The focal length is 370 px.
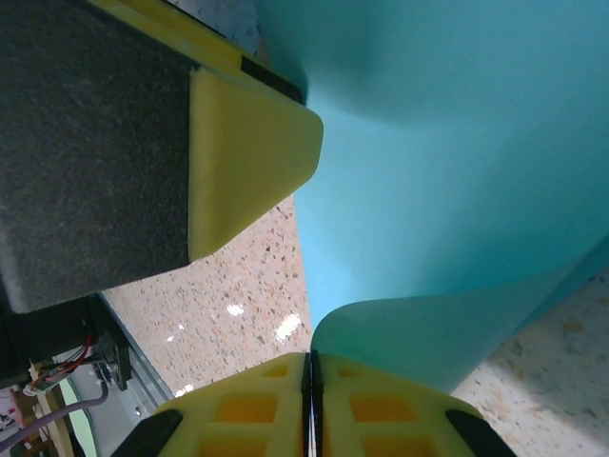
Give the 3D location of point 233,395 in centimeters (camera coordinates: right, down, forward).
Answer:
(-1.4, 3.1, 6.9)

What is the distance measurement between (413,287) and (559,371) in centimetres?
3.8

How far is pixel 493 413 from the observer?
97 millimetres

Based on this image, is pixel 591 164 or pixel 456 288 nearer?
pixel 591 164

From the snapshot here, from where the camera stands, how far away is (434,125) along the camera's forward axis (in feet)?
0.296

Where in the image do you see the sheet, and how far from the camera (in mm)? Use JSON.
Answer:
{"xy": [457, 143], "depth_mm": 87}

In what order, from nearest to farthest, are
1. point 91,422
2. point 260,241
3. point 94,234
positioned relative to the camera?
1. point 94,234
2. point 260,241
3. point 91,422

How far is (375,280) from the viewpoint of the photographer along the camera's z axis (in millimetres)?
115

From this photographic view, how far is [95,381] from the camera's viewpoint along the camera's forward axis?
1.551 feet

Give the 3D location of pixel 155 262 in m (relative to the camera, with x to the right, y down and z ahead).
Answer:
(-0.028, 0.006, 0.069)

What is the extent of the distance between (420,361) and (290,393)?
4.6cm

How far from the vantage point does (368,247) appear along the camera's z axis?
11.4cm

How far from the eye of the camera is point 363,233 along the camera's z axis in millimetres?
114

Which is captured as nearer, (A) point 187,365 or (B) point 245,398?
(B) point 245,398

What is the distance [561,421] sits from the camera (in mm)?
85

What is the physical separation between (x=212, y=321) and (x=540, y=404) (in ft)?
0.521

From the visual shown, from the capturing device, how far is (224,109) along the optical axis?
60mm

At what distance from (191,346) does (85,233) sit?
7.53 inches
